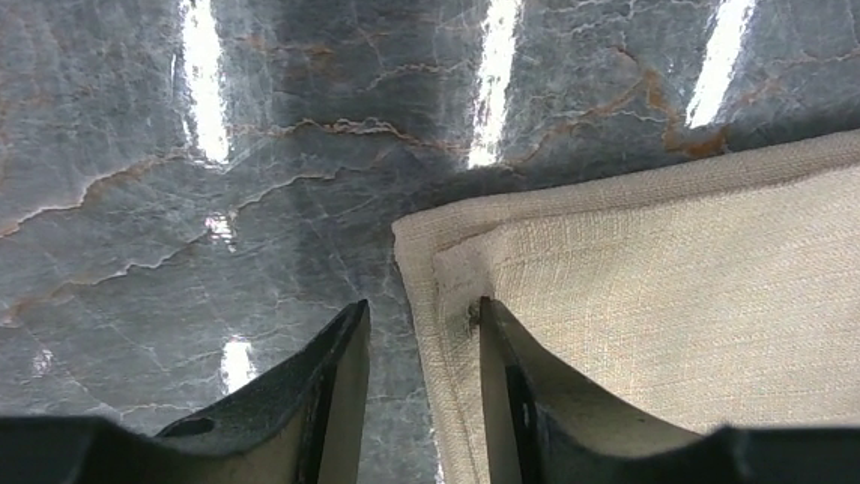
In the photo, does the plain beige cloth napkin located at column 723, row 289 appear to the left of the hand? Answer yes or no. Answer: no
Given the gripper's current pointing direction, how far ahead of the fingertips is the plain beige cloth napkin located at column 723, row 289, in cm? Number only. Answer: 1.4
